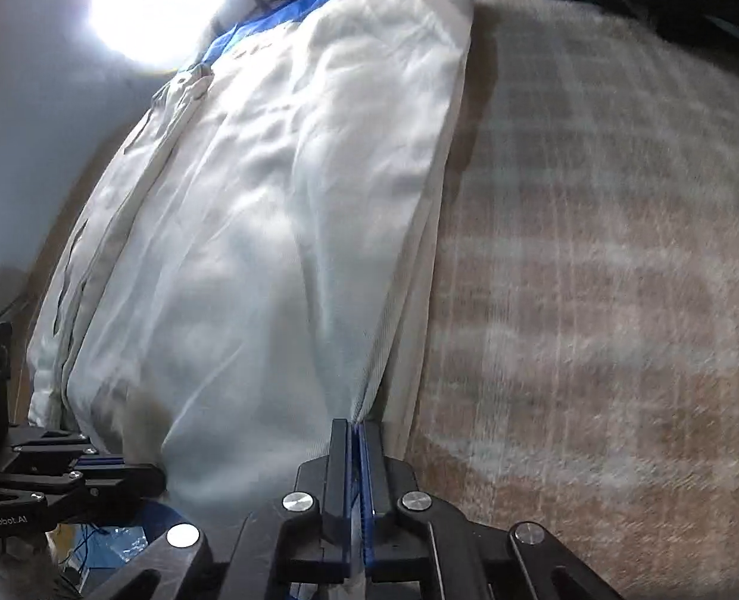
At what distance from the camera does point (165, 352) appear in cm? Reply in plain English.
16.6 centimetres or so.

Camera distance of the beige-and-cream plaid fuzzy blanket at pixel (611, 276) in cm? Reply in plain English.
Roughly 10.5 centimetres.

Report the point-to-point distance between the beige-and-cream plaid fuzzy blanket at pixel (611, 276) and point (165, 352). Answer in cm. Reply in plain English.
They're about 20.0 centimetres apart.

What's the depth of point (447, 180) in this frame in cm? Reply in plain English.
15.2 centimetres or so.

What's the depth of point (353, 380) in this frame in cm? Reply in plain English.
It's about 12.0 centimetres away.

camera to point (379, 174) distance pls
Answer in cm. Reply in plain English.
It's 15.1 centimetres away.

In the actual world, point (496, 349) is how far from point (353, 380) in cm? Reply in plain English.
About 4.8 centimetres apart.

